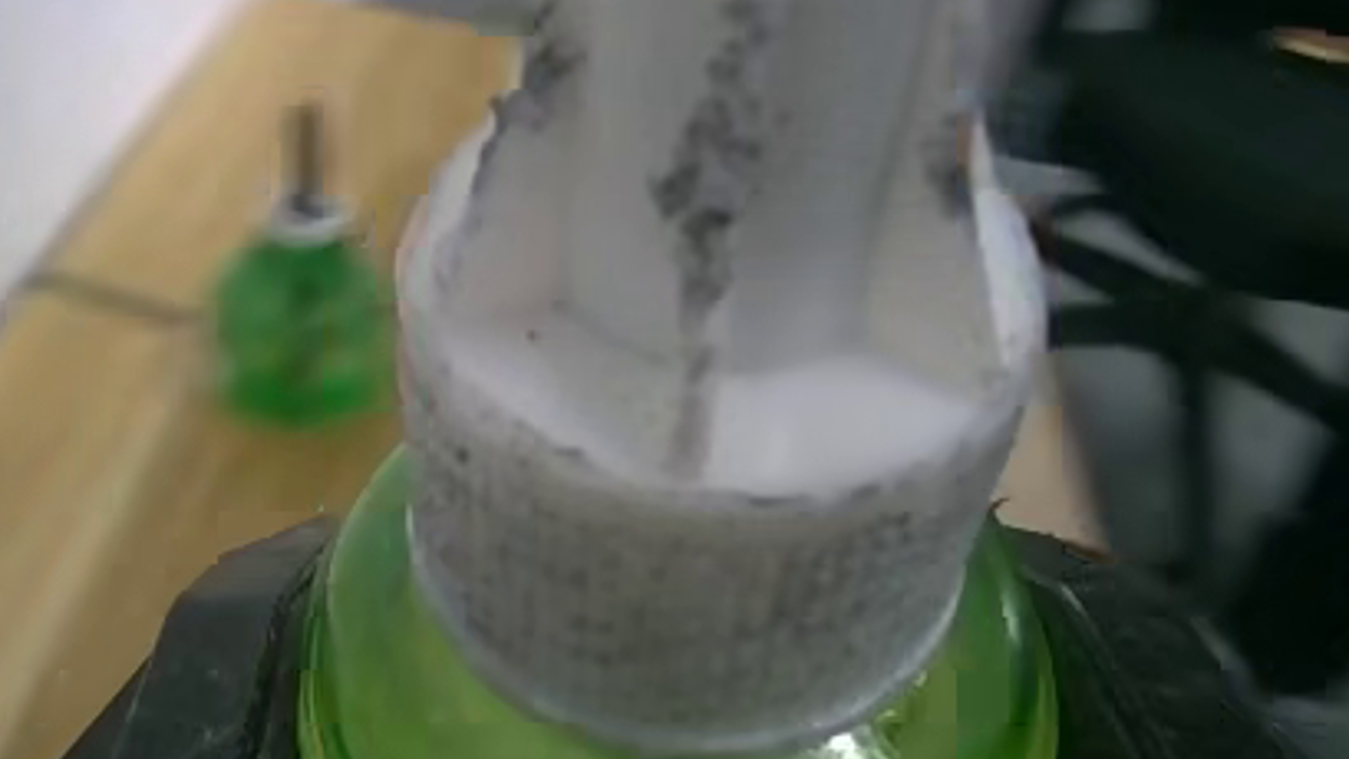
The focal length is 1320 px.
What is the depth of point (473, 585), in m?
0.060
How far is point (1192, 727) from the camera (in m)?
0.066
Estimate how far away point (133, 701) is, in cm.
6.9
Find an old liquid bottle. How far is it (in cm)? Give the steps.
Location: (295, 308)
Edge pixels: (226, 269), (367, 257)
Span in pixels = sqrt((367 - 226)^2 + (269 - 257)^2) = 142 px
Real span ≈ 3.4 cm
Depth = focal length * real span / span in pixels = 1320 * 3.4 / 142 = 31.6 cm
